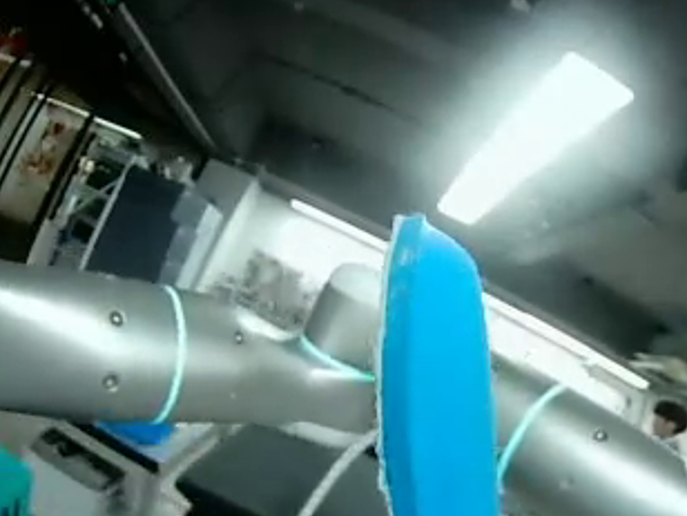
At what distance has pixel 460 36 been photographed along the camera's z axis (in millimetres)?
2860

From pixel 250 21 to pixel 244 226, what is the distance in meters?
2.68

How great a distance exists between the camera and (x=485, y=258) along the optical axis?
16.752 feet

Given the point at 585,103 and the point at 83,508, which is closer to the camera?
the point at 83,508

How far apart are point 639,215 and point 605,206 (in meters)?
0.39

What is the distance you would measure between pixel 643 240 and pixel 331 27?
9.815 feet

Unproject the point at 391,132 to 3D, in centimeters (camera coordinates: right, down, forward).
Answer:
(39.8, -118.2, 435.3)

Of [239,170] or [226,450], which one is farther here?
[239,170]

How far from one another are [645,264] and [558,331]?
5.305 ft

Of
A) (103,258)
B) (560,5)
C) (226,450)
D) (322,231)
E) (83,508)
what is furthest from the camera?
(322,231)

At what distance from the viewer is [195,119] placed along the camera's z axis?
5.35 metres

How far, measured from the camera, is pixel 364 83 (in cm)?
386.4

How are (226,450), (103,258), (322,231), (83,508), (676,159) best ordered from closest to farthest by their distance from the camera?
1. (83,508)
2. (226,450)
3. (103,258)
4. (676,159)
5. (322,231)

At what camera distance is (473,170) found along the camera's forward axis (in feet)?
9.36

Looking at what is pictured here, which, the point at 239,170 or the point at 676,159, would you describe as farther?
the point at 239,170

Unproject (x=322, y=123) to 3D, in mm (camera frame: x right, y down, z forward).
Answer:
(-280, -1437, 4962)

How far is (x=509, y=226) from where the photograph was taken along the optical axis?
4.54 m

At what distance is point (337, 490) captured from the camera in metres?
1.67

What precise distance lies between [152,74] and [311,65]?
72.77 inches

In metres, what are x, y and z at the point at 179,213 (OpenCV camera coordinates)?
(-0.654, -0.200, 1.801)

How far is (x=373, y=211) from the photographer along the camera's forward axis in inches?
218.31

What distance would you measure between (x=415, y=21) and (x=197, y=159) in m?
3.94

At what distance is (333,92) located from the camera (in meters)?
4.26
